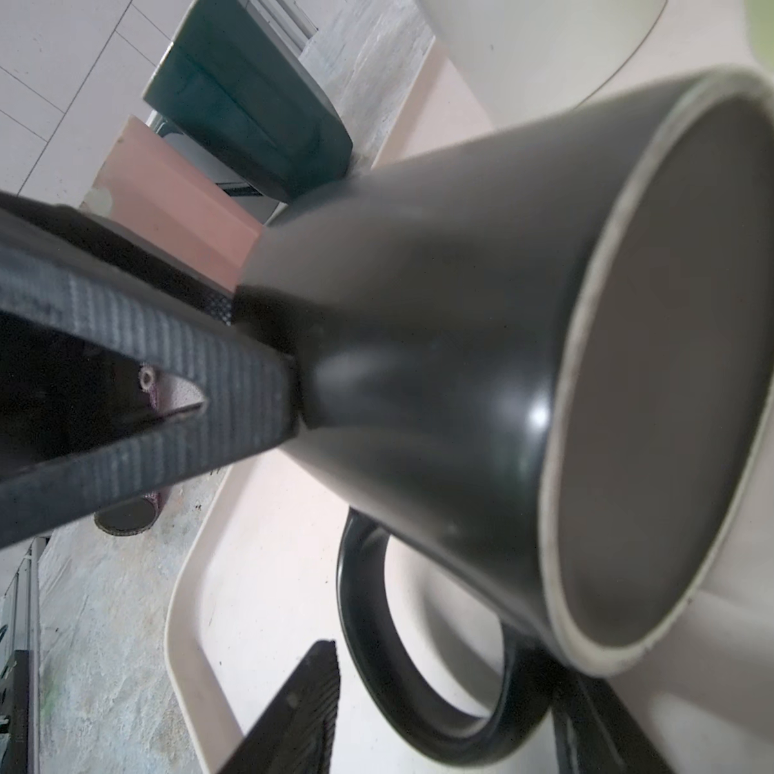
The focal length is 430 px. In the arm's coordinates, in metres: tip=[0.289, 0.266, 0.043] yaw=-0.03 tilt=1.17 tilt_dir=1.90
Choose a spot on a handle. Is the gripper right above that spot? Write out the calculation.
Handle: at (456, 737)
Where the gripper would land: (499, 672)
Gap right in the image ≈ -0.003 m
Gap up in the image ≈ -0.012 m
Image right, in the arm's axes = (cos(yaw), sin(yaw)) = (cos(-0.03), sin(-0.03)) = (1.000, -0.030)
Image up, in the arm's axes = (-sin(yaw), cos(yaw)) = (0.030, 1.000)
Move = gap right * image right + gap up * image up = -0.003 * (1.000, -0.030) + (-0.012) * (0.030, 1.000) = (-0.003, -0.012) m
Target = tip + move = (0.289, 0.266) + (-0.003, -0.012) = (0.286, 0.254) m
Length of the move = sqrt((-0.003)^2 + (-0.012)^2) = 0.012 m
Lined up (within 0.02 m)? 0.012 < 0.02, so yes
